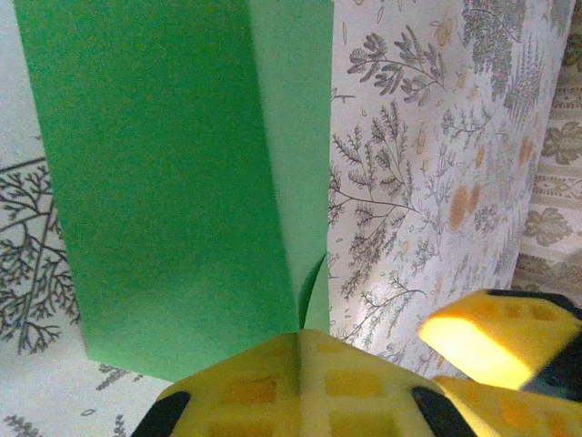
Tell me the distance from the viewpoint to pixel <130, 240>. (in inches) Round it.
Pixel <130, 240> sits about 3 in away.
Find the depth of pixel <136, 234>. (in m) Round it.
The depth is 0.09 m.
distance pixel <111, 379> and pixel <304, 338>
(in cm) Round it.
Close to 6 cm.
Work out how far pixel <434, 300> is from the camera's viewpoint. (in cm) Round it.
30 cm or so.
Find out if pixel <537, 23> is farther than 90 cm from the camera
no
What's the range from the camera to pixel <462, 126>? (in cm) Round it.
Looks like 26 cm.
